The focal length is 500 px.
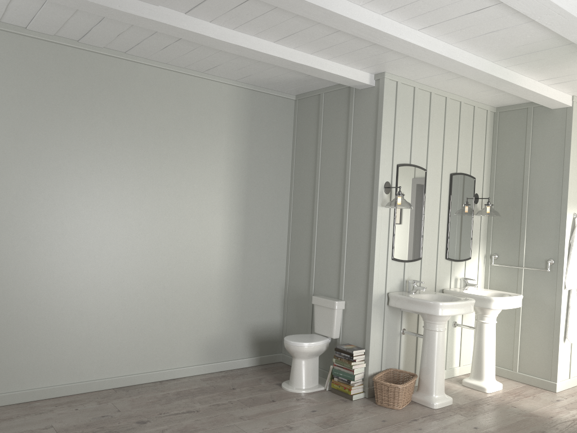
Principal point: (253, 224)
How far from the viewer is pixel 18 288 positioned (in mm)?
3713

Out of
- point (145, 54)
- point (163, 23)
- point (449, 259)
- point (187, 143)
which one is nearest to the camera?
point (163, 23)

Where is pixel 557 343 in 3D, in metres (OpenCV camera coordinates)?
(2.86, 1.12, 4.68)

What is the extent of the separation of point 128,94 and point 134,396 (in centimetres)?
247

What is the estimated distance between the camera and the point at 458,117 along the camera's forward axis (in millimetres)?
4889

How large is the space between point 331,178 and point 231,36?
69.6 inches

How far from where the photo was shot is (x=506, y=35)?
331 centimetres

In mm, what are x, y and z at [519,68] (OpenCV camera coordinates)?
(2108, -1235, 3950)

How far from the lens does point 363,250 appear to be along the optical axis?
4358mm

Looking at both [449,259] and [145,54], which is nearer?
[145,54]

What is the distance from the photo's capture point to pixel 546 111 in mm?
4843

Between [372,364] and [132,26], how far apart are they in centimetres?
329

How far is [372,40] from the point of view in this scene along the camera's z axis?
10.7 feet

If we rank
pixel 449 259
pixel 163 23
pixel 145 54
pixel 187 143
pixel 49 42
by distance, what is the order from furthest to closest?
1. pixel 449 259
2. pixel 187 143
3. pixel 145 54
4. pixel 49 42
5. pixel 163 23

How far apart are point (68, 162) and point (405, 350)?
10.9 feet

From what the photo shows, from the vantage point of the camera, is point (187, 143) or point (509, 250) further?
point (509, 250)

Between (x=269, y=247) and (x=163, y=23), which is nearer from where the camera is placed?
(x=163, y=23)

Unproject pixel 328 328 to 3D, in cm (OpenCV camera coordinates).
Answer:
(68, 94, 452)

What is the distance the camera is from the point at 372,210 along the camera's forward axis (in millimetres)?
4296

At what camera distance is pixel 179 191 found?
445 cm

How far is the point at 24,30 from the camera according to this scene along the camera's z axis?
12.0 ft

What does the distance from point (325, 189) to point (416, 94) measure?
46.0 inches

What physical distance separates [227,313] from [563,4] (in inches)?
138
